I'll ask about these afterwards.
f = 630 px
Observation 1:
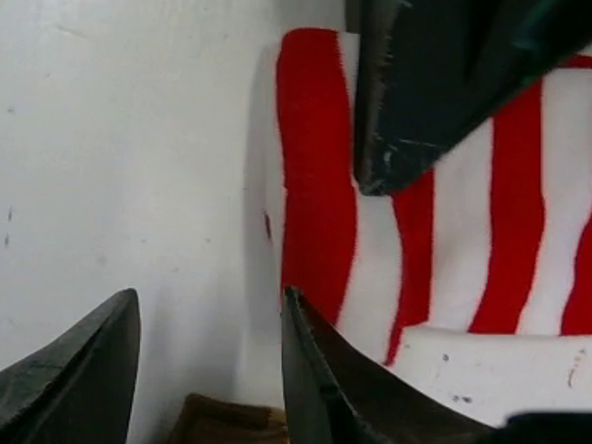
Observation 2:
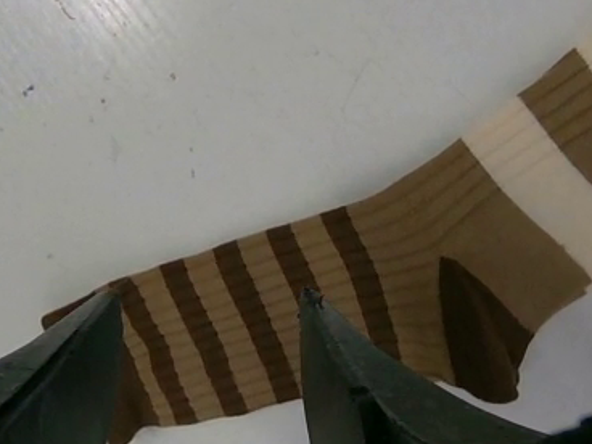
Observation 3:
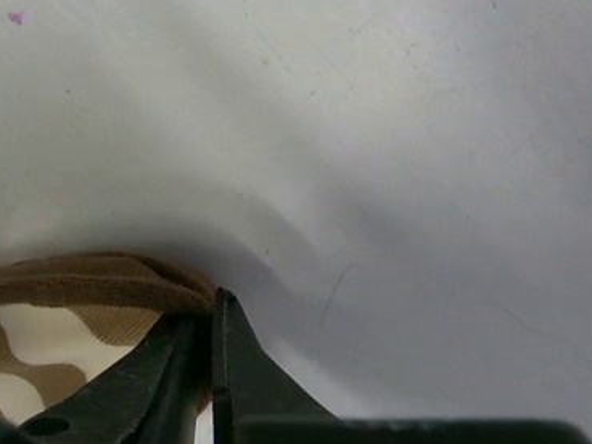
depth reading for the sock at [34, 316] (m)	0.17
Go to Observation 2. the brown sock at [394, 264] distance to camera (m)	0.25
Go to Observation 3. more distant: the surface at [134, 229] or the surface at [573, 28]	surface at [134, 229]
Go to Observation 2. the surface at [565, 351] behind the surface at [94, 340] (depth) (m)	0.15
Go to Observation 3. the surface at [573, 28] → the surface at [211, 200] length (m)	0.08
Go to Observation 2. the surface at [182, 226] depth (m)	0.27
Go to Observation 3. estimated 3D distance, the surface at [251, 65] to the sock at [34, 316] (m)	0.10
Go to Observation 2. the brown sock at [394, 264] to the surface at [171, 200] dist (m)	0.10
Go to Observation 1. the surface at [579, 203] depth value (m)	0.19
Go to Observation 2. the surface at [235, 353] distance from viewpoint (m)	0.28
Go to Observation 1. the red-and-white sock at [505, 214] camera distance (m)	0.18
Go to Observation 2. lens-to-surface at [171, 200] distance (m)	0.26
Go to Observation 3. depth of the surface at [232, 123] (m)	0.13
